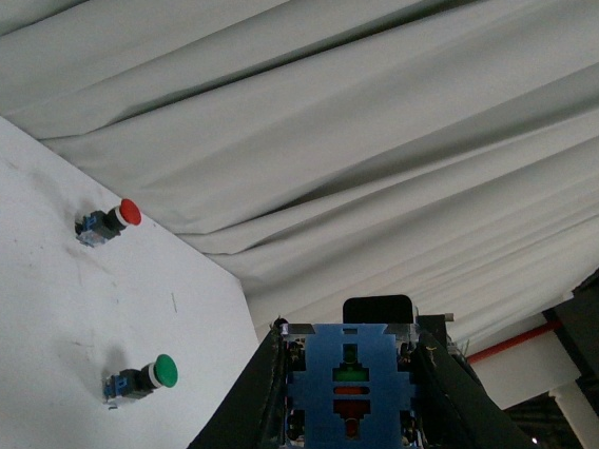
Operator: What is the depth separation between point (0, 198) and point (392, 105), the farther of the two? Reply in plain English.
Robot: Roughly 20.8 cm.
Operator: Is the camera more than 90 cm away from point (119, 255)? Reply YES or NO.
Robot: NO
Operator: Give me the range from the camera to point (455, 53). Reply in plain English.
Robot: That's 60.1 cm.
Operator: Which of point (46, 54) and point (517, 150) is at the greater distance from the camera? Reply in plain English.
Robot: Point (517, 150) lies farther out.
